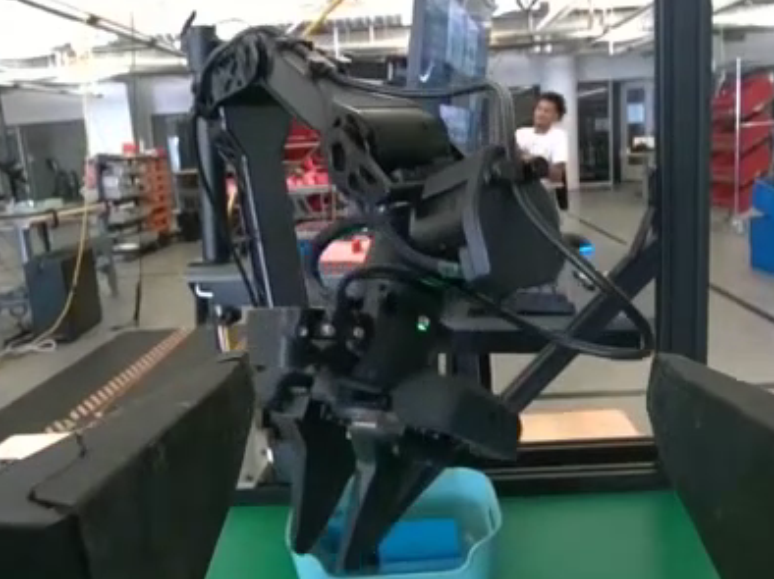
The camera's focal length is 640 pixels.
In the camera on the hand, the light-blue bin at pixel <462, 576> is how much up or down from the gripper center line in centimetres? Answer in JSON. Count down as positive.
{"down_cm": 29.6}
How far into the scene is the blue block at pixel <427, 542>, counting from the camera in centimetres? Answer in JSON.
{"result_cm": 47.9}
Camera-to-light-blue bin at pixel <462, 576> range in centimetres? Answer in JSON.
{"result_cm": 44.0}
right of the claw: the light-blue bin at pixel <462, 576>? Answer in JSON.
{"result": true}
